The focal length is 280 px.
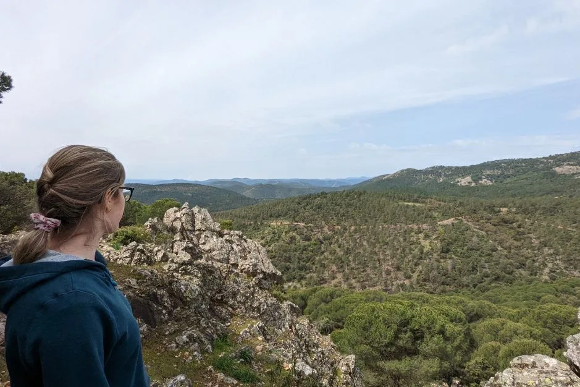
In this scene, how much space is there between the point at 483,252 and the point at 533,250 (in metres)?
12.4

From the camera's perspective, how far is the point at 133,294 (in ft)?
24.1

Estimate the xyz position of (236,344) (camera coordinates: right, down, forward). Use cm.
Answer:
(-155, 437, 805)

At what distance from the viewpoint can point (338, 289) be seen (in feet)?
134

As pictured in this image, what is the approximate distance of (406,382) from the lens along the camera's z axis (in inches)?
649

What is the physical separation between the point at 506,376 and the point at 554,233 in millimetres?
80412

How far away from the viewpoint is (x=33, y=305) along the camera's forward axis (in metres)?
1.16

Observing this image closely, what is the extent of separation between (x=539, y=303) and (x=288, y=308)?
37.5 meters

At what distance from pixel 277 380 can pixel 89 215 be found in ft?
22.2

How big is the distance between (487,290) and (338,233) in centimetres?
3352

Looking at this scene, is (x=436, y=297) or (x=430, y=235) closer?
(x=436, y=297)

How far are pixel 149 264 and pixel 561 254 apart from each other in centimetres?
7958

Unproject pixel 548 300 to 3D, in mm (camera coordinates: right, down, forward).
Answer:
(31606, 13088, 34031)

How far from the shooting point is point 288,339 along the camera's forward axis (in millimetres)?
9539

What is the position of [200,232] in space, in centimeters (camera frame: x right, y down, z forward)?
(-468, 202, 1455)

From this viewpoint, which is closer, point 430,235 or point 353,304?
point 353,304

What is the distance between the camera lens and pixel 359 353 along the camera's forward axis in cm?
1712

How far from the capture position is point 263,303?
10539 mm

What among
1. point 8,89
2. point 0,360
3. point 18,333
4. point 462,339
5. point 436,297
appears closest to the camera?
point 18,333

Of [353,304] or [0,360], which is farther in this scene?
[353,304]

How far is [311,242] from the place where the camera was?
68000 mm

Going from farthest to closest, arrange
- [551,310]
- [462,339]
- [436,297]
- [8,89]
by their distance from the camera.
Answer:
[436,297] → [551,310] → [462,339] → [8,89]

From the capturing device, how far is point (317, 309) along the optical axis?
32719 millimetres
